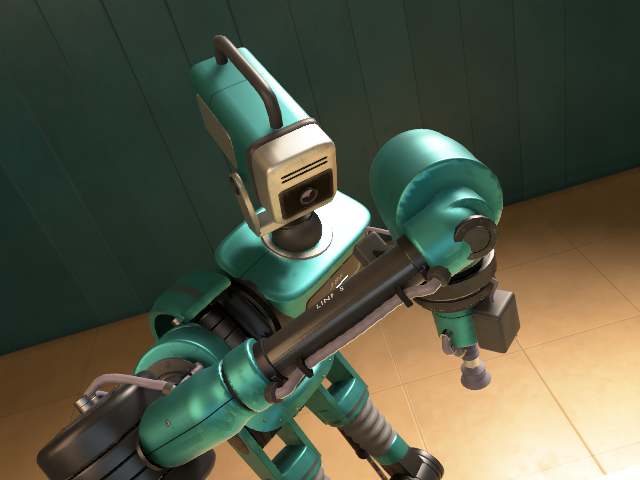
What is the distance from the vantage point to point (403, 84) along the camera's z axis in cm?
232.2

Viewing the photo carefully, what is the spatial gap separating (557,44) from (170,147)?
1710 millimetres

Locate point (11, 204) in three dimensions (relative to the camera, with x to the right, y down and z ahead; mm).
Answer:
(-1333, -153, 2353)

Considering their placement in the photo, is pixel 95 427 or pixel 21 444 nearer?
pixel 95 427

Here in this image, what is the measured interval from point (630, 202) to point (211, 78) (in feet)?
7.887

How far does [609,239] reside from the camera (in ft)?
7.663

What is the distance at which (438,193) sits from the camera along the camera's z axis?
1.053ft

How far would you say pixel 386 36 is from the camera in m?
2.207

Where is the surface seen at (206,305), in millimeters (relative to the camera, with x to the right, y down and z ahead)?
(-132, 76, 635)

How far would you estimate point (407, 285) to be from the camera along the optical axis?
313mm

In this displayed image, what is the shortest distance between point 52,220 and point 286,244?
2.042 metres

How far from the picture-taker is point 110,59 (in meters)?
2.104

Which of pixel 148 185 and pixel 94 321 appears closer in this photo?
pixel 148 185

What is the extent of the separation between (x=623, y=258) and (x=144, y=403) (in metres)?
2.300

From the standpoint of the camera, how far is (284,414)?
100.1 centimetres

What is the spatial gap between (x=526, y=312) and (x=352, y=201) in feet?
5.060

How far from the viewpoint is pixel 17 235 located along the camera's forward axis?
7.981 ft

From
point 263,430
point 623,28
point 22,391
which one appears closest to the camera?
point 263,430

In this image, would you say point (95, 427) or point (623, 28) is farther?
point (623, 28)

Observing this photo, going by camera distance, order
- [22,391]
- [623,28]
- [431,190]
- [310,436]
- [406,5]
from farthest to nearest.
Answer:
[22,391] > [623,28] > [406,5] > [310,436] > [431,190]

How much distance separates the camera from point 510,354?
196.9 centimetres

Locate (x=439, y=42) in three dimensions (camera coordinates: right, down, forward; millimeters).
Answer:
(494, -816, 2250)

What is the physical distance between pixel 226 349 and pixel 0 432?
2222mm
